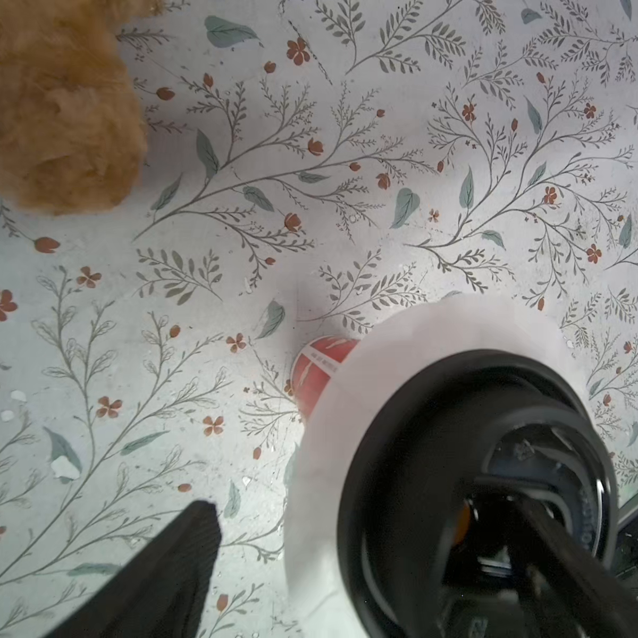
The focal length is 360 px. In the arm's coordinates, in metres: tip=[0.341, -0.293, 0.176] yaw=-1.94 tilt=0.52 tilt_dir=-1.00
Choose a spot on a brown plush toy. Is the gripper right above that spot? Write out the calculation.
Brown plush toy: pixel (52, 129)
Going straight down, the gripper lands at: (298, 386)
Offset right in the image ≈ -0.107 m
Offset up in the image ≈ 0.124 m
Image right, in the arm's axes = (cos(yaw), sin(yaw)) = (cos(-1.94), sin(-1.94)) = (-0.361, -0.933)
Image up, in the arm's axes = (-sin(yaw), cos(yaw)) = (0.933, -0.361)
Move = offset right * image right + offset up * image up = -0.107 * (-0.361, -0.933) + 0.124 * (0.933, -0.361) = (0.154, 0.055) m
Goal = tip + move = (0.341, -0.293) + (0.154, 0.055) = (0.495, -0.238) m
Distance to move = sqrt(0.154^2 + 0.055^2) = 0.164 m
Lined up (within 0.02 m)? 0.164 >= 0.02, so no
